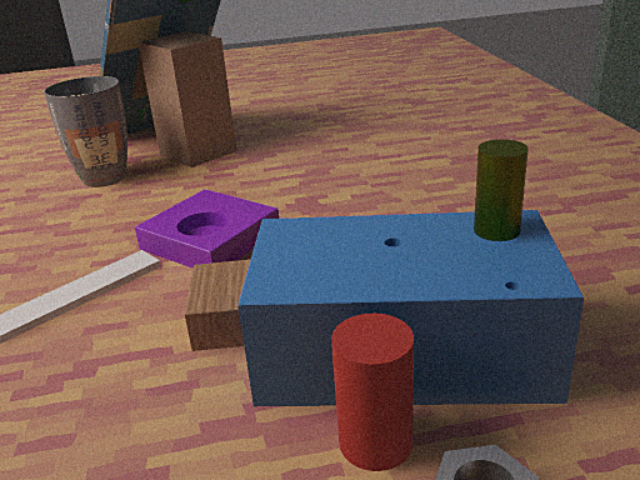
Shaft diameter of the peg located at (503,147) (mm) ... 25
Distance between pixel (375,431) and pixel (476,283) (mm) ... 85
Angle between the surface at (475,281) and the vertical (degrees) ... 90
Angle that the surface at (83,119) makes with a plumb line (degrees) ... 2
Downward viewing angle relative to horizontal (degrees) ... 29
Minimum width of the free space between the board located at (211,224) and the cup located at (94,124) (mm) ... 111
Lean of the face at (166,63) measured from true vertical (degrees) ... 1
